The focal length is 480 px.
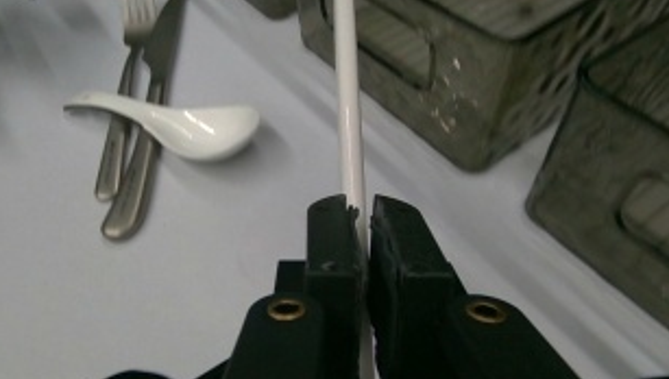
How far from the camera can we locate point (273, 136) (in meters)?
0.258

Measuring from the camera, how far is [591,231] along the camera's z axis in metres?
0.190

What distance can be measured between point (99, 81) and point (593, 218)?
287 mm

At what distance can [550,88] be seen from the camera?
0.715 ft

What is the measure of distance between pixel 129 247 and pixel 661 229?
23.5 cm

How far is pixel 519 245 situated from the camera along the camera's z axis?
0.689ft

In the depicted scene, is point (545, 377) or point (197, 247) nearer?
point (545, 377)

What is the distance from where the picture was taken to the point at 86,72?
11.99 inches

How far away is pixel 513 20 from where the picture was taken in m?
0.309

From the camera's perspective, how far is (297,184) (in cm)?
23.7

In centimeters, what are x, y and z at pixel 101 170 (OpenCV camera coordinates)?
(-12.4, -1.0, 24.5)

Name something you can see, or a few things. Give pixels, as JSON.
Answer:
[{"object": "white chopstick", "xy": [351, 101]}]

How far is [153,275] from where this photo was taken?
0.685 ft

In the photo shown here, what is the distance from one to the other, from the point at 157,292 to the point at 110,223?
0.151ft

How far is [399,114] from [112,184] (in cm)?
15.4

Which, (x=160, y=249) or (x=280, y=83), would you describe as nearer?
(x=160, y=249)

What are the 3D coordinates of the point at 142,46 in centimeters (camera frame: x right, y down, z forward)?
(-13.0, -9.6, 31.5)

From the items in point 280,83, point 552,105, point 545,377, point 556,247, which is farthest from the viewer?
point 280,83
